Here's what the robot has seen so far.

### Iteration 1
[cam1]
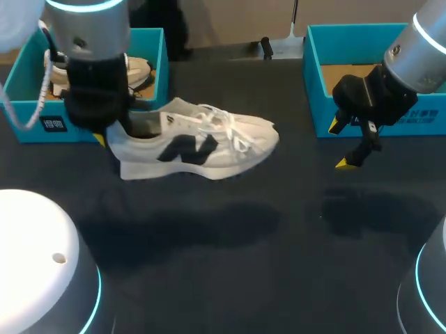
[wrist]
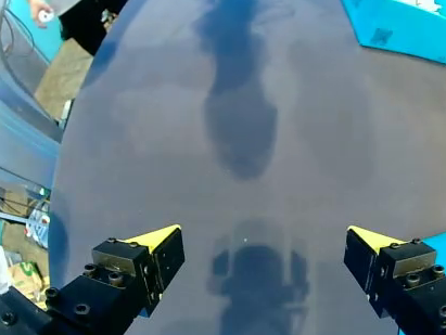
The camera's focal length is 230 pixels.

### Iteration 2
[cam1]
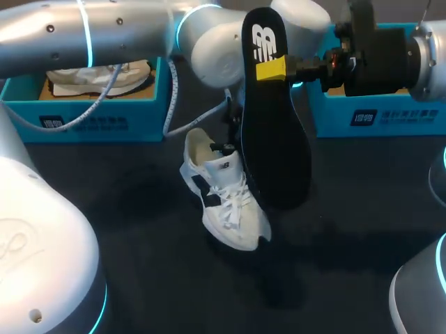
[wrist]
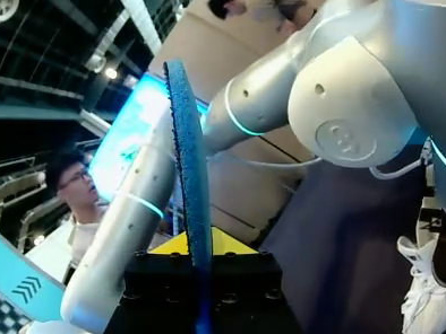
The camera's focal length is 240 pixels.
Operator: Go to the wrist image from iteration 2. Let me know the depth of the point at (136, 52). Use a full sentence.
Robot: The range from the camera to the point at (136, 52) is 256.2 inches.
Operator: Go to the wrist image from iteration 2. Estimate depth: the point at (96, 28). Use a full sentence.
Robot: The depth of the point at (96, 28) is 185.6 inches.
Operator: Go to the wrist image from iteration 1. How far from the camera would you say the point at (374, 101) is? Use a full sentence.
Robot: The camera sees the point at (374, 101) at a depth of 13.1 inches.
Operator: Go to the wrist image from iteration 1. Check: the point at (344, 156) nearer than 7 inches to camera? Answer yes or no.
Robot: No
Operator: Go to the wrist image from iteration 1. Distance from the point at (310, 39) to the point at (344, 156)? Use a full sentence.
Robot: Measured point to point, the point at (344, 156) and the point at (310, 39) are 10.3 inches apart.
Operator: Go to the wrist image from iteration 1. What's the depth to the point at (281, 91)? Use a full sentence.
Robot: The distance between the lens and the point at (281, 91) is 14.4 inches.
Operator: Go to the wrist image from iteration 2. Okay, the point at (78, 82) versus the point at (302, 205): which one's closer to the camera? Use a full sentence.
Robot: Between the point at (302, 205) and the point at (78, 82), the nearer to the camera turns out to be the point at (302, 205).
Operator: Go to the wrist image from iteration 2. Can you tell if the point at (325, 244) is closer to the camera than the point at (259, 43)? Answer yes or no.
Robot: Yes
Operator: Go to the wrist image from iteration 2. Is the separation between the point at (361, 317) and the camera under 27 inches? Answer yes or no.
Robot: Yes
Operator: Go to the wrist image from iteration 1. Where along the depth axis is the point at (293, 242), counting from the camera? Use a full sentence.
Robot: The depth of the point at (293, 242) is 11.6 inches.
